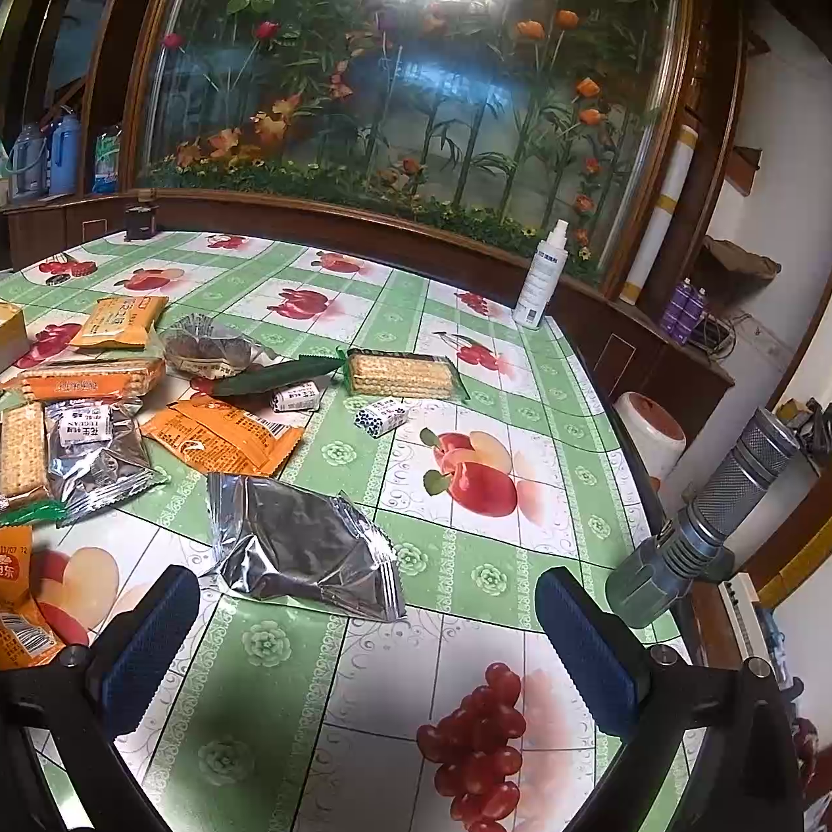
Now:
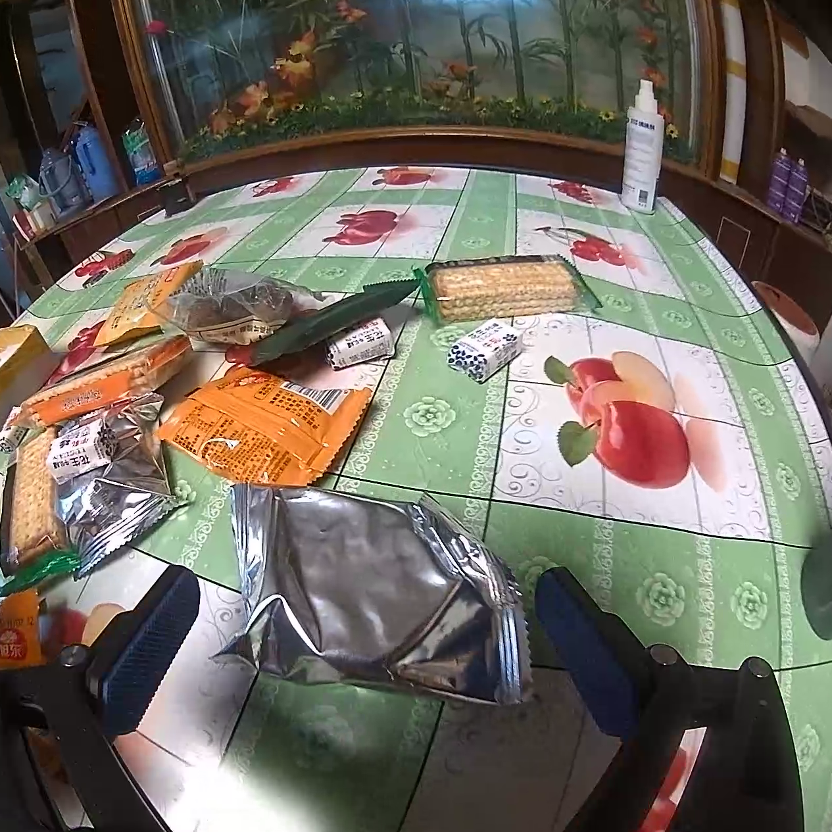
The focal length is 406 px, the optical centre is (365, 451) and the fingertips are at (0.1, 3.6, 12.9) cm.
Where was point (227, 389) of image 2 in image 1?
[201, 408]
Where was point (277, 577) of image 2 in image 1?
[249, 525]
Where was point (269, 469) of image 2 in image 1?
[233, 467]
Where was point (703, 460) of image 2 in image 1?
[527, 505]
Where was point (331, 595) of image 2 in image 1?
[284, 540]
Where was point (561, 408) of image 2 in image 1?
[428, 461]
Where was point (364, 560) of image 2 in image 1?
[304, 523]
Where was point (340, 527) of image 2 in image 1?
[289, 503]
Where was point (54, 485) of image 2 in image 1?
[52, 447]
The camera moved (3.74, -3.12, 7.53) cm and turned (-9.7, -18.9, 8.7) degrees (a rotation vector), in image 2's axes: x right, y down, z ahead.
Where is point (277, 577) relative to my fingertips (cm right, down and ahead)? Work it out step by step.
Match in image 1: (249, 525)
Lens distortion: small
Corrected for the turn = (249, 525) rotated by (9.7, 18.9, -8.7) degrees = (393, 460)
Parallax in y = 460 − 577 = -117 px
Pixels from centre = 460 − 451 = 9 px
Depth = (focal length × move down − pixels from centre × move ahead) ÷ parallax = (406 × (-3.12) − 9 × 7.53) ÷ (-117) = (-1266.72 − 67.77) ÷ (-117) = -1334.49 ÷ (-117) = 11.4 cm
Right of the camera ≈ -2.6 cm
Down from the camera ≈ 3.7 cm
From the fingertips = (right, down, depth) − fingertips = (-2.6, 3.7, 11.4) − (0.1, 3.6, 12.9) = (-2.7, 0.1, -1.5) cm
Between the fingers? maybe
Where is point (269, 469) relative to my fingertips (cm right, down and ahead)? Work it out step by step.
Match in image 1: (233, 467)
Lens distortion: small
Corrected for the turn = (233, 467) rotated by (9.7, 18.9, -8.7) degrees = (369, 408)
Parallax in x = 369 − 269 = 100 px
Pixels from centre = 369 − 365 = 4 px
Depth = (focal length × move right − pixels from centre × move ahead) ÷ parallax = (406 × 3.74 − 4 × 7.53) ÷ 100 = (1518.44 − 30.12) ÷ 100 = 1488.32 ÷ 100 = 14.9 cm
Right of the camera = (x − centre x) × depth ÷ focal length = (269 − 365) × 14.9 ÷ 406 = -3.5 cm
Down from the camera = (y − centre y) × depth ÷ focal length = (469 − 451) × 14.9 ÷ 406 = 0.7 cm
From the fingertips = (right, down, depth) − fingertips = (-3.5, 0.7, 14.9) − (0.1, 3.6, 12.9) = (-3.6, -2.9, 2.0) cm
Between the fingers? no
